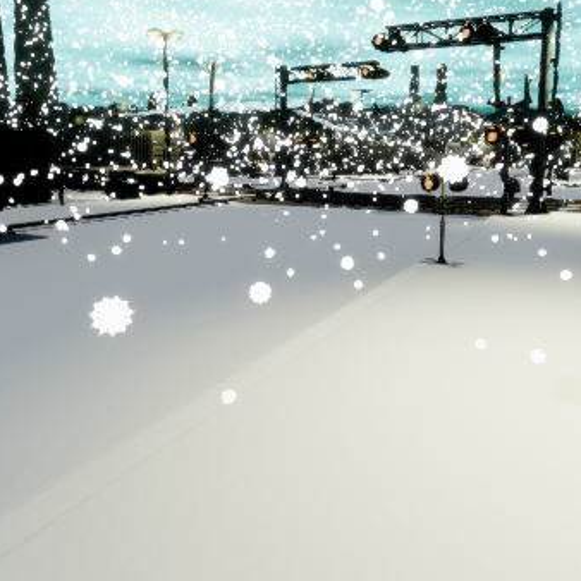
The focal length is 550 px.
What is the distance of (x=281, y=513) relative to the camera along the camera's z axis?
4.27 metres

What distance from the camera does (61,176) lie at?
39913mm

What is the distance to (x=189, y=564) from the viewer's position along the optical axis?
3.79 m

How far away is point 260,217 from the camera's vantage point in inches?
989

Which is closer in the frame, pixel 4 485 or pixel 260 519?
pixel 260 519

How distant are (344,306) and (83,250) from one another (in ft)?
33.9

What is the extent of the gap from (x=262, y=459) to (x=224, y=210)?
24032mm

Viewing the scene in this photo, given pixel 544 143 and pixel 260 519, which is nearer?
pixel 260 519

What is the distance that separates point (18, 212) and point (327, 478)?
24.1 meters

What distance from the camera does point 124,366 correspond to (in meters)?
7.78

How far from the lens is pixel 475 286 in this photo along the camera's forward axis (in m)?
11.0

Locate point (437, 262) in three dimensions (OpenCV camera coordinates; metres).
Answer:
(3.59, -0.74, 13.23)

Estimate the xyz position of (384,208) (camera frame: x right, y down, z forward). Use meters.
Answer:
(4.96, -4.39, 28.39)

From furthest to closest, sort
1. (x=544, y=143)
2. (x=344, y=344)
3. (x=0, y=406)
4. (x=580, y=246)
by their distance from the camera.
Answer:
(x=544, y=143) → (x=580, y=246) → (x=344, y=344) → (x=0, y=406)

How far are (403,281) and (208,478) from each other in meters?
7.52

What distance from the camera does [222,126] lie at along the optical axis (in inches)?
2755

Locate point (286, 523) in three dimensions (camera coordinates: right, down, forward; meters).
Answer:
(-0.02, 1.63, 4.15)

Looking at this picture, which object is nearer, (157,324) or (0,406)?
(0,406)

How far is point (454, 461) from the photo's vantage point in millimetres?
4878

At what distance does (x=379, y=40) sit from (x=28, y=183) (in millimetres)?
16801

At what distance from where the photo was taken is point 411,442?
5.18 m

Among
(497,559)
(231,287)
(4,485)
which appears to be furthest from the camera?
(231,287)

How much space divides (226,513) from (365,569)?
43.9 inches
